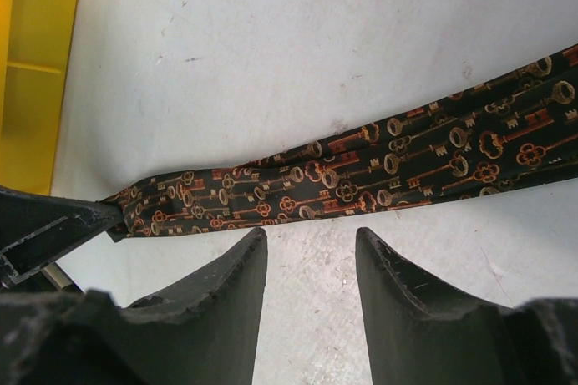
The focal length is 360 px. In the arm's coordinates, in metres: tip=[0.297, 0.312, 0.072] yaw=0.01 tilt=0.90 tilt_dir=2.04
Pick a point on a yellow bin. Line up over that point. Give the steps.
Yellow bin: at (26, 100)
Going straight down, the gripper lands at: (360, 214)
Error right in the picture ~ -0.282 m
Error up in the picture ~ 0.081 m
Picture right, in the arm's axes = (cos(yaw), sin(yaw)) = (cos(0.01), sin(0.01)) = (1.000, 0.010)
Picture up, in the arm's axes = (-sin(yaw), cos(yaw)) = (-0.010, 1.000)
Move = error right * picture right + error up * picture up = -0.282 * (1.000, 0.010) + 0.081 * (-0.010, 1.000) = (-0.283, 0.078) m
Goal = tip + move = (0.297, 0.312) + (-0.283, 0.078) = (0.014, 0.390) m
Length of the move = sqrt((-0.283)**2 + 0.078**2) = 0.294 m
Lined up before the move (within 0.02 m)? 0.294 >= 0.02, so no
